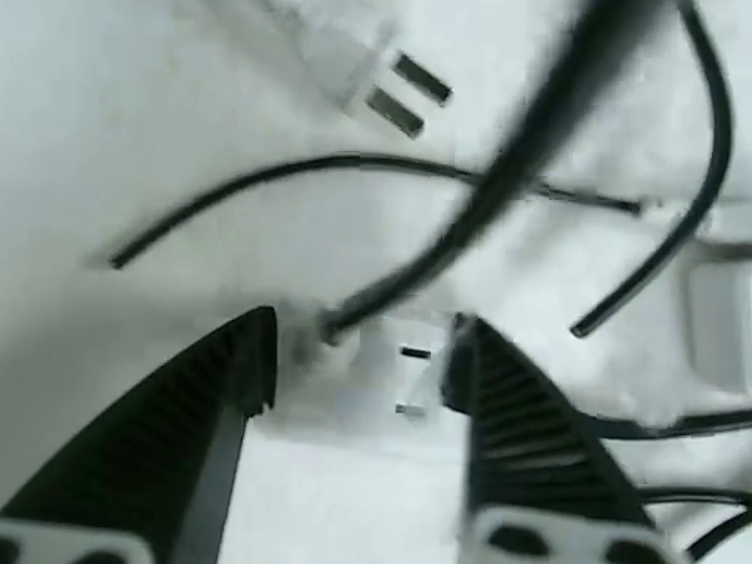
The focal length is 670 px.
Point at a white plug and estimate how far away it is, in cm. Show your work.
Location: (344, 36)
Edges: (307, 66), (380, 8)
Size in the image = sqrt((380 - 307)^2 + (66 - 8)^2) = 93 px
Physical size ≈ 2.5 cm
Depth = focal length * physical size / size in the image = 670 * 2.5 / 93 = 18.0 cm
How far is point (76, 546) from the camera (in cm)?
7.5
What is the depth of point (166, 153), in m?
0.165
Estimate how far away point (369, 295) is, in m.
0.165
